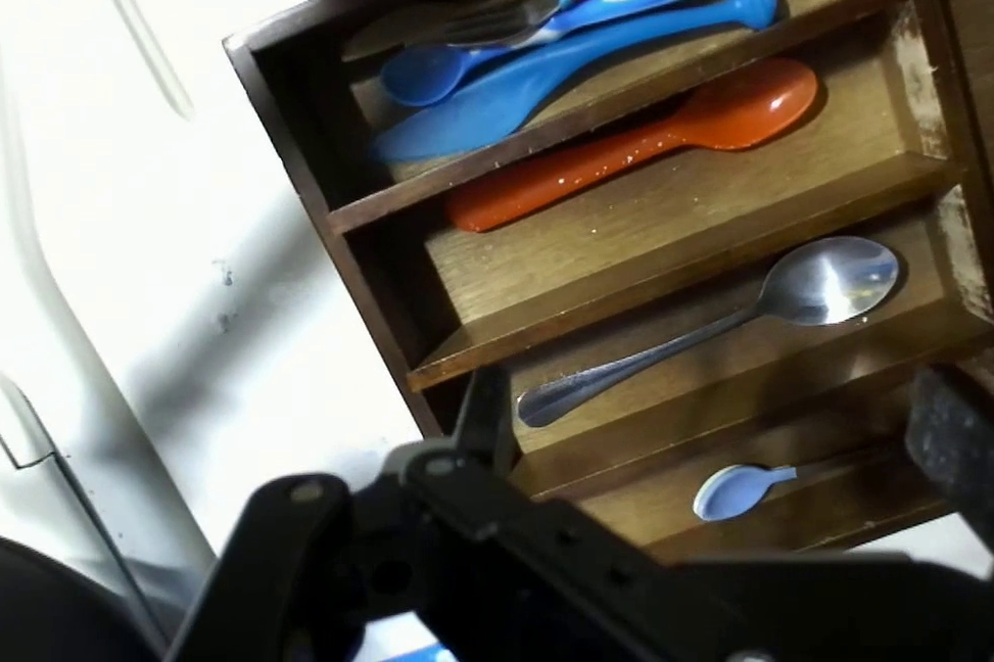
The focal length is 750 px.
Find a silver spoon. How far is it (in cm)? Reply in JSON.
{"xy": [829, 283], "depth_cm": 33.0}
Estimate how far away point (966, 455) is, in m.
0.139
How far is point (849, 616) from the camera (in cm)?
8.7
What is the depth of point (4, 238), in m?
0.334
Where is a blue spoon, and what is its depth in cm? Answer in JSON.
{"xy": [424, 76], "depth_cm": 30.0}
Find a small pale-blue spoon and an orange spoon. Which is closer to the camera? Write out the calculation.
Small pale-blue spoon: pixel (734, 492), depth ~ 36.2 cm
Orange spoon: pixel (749, 108), depth ~ 30.6 cm
Compare the depths: 30.6 < 36.2
Closer to the camera: orange spoon
